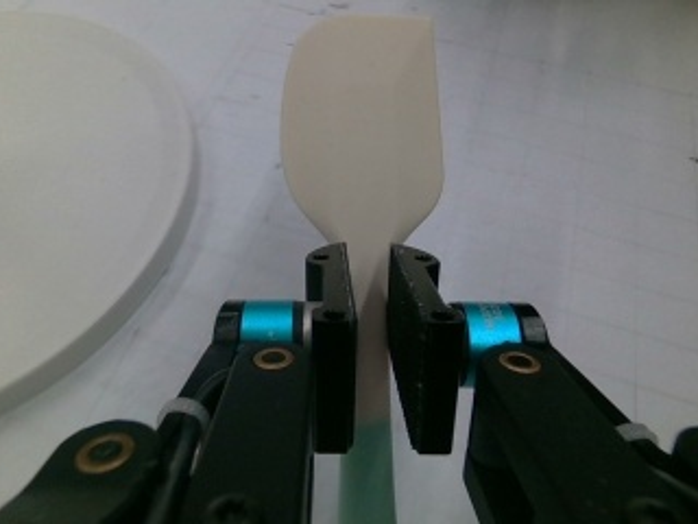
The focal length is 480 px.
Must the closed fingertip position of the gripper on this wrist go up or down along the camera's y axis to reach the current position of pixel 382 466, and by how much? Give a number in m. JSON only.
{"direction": "down", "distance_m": 0.029}

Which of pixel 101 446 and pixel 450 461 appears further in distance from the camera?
pixel 450 461

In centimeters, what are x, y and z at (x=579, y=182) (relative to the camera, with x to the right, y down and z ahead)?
(9.9, -3.4, 20.9)

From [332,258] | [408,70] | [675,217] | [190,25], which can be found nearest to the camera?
[332,258]

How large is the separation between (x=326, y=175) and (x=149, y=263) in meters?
0.092

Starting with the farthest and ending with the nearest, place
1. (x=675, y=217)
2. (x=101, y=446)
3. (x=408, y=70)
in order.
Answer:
(x=675, y=217), (x=408, y=70), (x=101, y=446)

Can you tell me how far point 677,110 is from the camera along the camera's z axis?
236 mm

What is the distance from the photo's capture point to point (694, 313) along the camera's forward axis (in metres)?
0.181

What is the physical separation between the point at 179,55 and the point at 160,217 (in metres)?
0.109

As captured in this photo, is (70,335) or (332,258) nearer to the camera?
(332,258)

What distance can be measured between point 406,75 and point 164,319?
11.5 cm

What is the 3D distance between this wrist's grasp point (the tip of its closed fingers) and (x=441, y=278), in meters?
0.074

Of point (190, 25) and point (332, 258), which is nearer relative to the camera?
point (332, 258)

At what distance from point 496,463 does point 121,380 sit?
12.9 centimetres

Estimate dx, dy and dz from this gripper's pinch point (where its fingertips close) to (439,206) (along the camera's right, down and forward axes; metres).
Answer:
(0.034, -0.030, 0.084)

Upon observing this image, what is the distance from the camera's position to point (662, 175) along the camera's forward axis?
0.214 metres

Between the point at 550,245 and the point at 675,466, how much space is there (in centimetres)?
14.6

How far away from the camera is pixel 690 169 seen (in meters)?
0.217

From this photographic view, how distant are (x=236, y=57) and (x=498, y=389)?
226mm

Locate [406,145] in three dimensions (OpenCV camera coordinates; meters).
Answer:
(0.013, -0.027, 0.109)

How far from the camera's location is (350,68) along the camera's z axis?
0.114m

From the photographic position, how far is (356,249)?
10.1 centimetres

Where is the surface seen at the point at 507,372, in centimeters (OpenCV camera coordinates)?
(2.2, 1.5, 6.7)

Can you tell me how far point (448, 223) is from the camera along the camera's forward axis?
0.194 m

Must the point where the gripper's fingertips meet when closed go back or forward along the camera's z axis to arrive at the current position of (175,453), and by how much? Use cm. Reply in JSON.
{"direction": "back", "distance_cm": 6.1}

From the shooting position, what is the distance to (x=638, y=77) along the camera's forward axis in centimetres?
24.7

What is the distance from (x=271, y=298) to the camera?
172 millimetres
